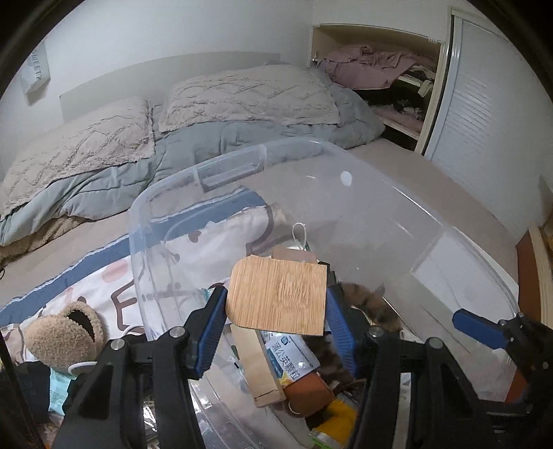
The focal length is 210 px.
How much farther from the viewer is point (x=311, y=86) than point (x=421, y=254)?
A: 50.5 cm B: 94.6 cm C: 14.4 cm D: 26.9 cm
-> A
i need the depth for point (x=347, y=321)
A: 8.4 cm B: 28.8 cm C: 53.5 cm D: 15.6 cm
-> A
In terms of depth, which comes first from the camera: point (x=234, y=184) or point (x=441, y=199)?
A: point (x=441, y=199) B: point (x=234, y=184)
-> B
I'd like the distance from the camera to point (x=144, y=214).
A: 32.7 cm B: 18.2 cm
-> B
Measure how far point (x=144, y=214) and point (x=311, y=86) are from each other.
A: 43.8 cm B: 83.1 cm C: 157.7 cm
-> B
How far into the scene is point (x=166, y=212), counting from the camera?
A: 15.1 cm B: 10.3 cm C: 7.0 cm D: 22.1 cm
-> D
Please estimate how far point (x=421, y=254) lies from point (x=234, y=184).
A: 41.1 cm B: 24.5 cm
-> B
